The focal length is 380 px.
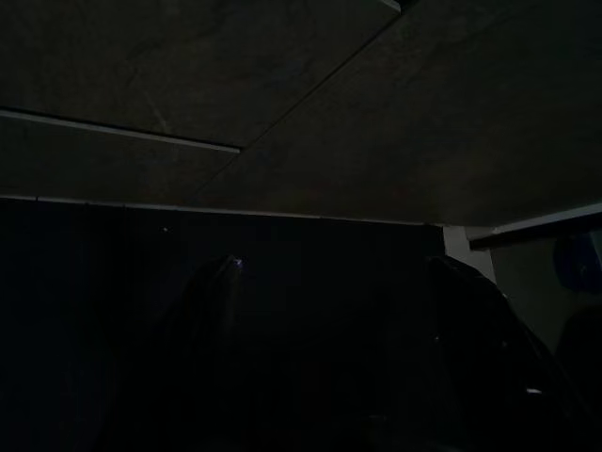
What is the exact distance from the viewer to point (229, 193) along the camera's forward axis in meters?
0.584

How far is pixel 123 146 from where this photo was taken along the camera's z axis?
431mm

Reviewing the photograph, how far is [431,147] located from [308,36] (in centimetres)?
23.5

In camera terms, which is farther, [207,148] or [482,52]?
[207,148]

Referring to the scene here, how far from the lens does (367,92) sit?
357 millimetres

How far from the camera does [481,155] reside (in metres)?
0.501

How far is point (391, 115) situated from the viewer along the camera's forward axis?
1.285 ft

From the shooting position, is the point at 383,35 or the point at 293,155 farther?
the point at 293,155

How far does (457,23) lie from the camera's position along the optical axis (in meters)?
0.290

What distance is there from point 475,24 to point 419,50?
4.3cm

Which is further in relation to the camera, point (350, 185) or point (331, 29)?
point (350, 185)

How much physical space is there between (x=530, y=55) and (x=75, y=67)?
37.4 centimetres

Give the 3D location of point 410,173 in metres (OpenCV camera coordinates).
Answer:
(0.154, -0.071, 0.553)

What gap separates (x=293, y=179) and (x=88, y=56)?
0.967 feet

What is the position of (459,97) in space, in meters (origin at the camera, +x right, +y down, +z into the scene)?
(0.150, -0.120, 0.370)

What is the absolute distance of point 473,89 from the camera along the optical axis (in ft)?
1.185

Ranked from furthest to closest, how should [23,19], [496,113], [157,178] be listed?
[157,178], [496,113], [23,19]

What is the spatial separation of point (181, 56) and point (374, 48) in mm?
154

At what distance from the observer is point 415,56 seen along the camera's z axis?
1.054ft

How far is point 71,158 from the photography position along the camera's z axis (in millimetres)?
452

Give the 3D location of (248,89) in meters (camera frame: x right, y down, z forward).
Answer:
(-0.048, -0.119, 0.347)

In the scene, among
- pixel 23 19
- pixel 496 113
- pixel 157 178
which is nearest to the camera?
pixel 23 19

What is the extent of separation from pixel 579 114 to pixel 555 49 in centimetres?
12.8
